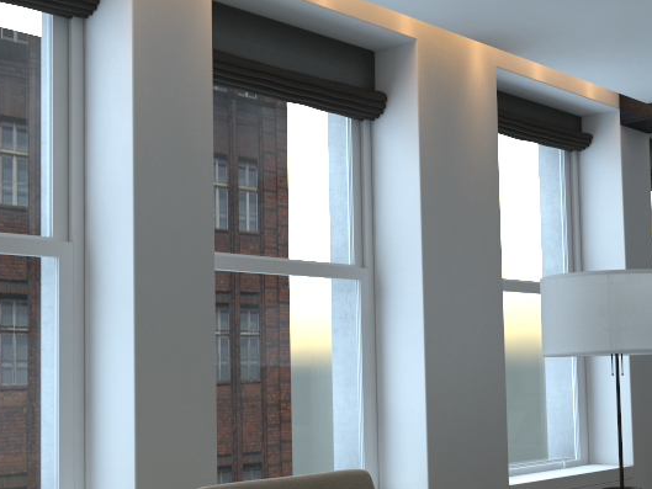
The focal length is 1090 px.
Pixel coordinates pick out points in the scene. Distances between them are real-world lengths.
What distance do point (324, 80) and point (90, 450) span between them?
2.18 meters

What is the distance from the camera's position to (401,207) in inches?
221

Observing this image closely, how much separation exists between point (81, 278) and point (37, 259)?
0.20 m

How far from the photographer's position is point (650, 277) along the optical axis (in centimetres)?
474

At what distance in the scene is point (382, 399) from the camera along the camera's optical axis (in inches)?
220

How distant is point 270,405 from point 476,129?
6.34ft

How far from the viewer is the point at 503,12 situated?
522cm

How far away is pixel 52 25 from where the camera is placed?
4.51 m

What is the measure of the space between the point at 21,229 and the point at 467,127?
100 inches

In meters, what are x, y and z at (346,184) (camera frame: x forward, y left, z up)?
(5.69, -0.11, 0.31)

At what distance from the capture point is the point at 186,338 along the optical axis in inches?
172

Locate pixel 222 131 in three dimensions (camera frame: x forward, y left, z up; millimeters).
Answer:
(5116, 474, 521)

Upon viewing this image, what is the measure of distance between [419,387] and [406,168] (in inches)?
44.2

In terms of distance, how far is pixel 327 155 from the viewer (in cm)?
560

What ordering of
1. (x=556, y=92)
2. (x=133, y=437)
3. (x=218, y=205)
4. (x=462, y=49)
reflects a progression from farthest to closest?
(x=556, y=92) → (x=462, y=49) → (x=218, y=205) → (x=133, y=437)

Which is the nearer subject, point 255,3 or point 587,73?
point 255,3

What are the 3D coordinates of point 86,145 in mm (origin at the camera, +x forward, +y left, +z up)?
(4503, 960, 395)

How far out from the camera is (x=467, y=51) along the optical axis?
594 centimetres

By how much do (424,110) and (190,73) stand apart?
152cm

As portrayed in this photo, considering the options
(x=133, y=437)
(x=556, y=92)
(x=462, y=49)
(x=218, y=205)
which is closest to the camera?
(x=133, y=437)

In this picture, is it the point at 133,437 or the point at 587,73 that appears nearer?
the point at 133,437

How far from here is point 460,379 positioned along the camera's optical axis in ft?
18.4

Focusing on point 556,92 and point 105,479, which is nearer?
point 105,479
